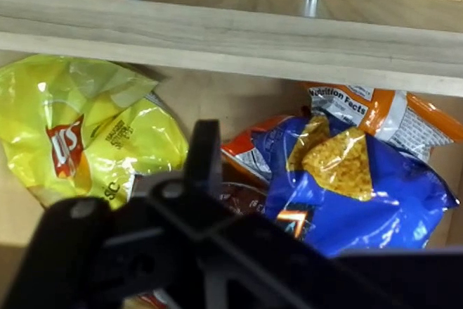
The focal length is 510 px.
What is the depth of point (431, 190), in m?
0.271
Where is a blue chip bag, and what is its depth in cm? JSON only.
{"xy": [376, 204], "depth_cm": 26.3}
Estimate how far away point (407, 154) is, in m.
0.292
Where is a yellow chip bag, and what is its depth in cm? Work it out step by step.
Location: (46, 114)
Opposite edges: (8, 166), (150, 78)
Apparent span = sqrt((150 - 8)^2 + (166 - 78)^2) = 167 px
Physical span ≈ 10.4 cm
Distance = focal length * physical span / apparent span = 510 * 10.4 / 167 = 31.8 cm
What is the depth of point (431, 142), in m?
0.310
